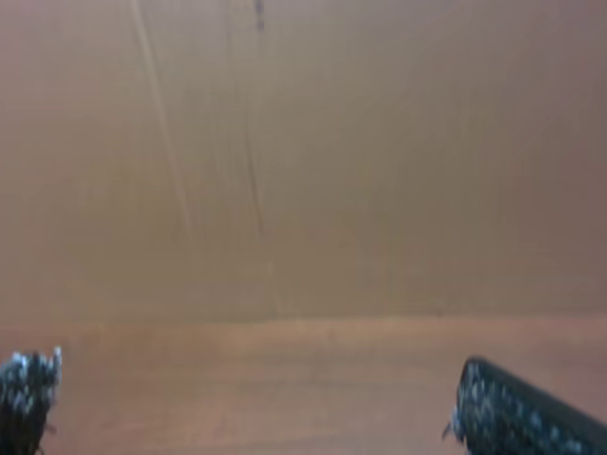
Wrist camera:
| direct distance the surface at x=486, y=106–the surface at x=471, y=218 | 17 cm. |
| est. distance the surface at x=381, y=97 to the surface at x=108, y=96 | 44 cm. |
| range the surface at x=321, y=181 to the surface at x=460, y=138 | 22 cm. |
